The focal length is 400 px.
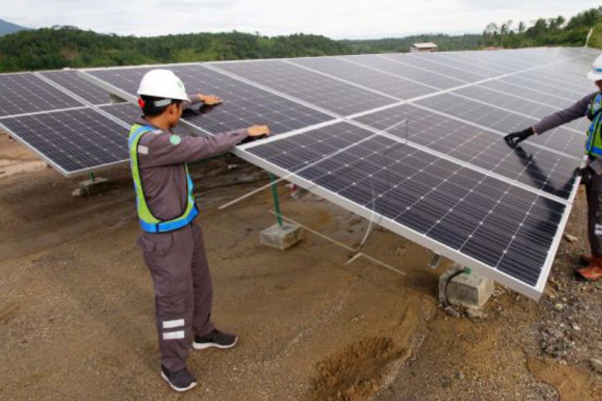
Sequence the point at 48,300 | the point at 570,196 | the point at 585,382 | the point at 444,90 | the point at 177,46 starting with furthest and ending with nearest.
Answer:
the point at 177,46
the point at 444,90
the point at 48,300
the point at 570,196
the point at 585,382

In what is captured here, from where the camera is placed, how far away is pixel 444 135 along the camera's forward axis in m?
6.64

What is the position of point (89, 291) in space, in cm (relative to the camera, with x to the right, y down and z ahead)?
(-356, 154, 683)

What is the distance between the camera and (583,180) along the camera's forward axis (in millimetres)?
5995

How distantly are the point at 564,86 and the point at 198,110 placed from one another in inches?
552

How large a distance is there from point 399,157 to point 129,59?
62.2 metres

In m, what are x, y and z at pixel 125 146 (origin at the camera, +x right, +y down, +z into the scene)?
(-4.44, -1.37, 10.29)

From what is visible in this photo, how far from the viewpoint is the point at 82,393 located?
473 cm

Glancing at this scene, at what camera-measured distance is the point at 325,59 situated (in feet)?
39.6

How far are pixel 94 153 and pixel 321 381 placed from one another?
25.7 ft

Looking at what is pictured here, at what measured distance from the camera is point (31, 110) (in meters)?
11.1

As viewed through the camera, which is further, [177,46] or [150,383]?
[177,46]

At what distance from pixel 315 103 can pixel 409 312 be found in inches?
154

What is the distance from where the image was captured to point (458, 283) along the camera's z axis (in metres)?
5.64

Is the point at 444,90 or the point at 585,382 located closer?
the point at 585,382

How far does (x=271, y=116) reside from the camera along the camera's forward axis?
6148 mm

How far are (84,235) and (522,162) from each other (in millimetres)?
8851

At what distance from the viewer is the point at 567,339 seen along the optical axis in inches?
199

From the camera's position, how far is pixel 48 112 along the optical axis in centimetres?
1127

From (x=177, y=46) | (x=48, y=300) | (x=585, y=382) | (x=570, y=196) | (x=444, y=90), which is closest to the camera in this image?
(x=585, y=382)

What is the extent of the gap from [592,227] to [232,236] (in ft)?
21.2

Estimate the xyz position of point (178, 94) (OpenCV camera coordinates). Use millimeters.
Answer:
(-1193, -1026, 3960)

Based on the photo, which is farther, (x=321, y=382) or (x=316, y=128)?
(x=316, y=128)
